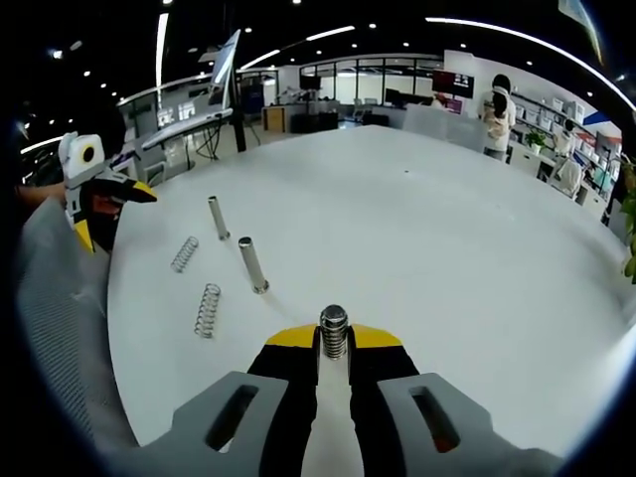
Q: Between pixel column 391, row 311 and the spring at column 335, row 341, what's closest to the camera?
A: It's the spring at column 335, row 341.
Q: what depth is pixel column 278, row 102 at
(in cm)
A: I'd estimate 480.0 centimeters.
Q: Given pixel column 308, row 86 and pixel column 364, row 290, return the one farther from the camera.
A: pixel column 308, row 86
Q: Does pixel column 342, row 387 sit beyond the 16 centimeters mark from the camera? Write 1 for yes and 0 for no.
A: 0
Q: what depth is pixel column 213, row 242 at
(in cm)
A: 24.8 centimeters from the camera.
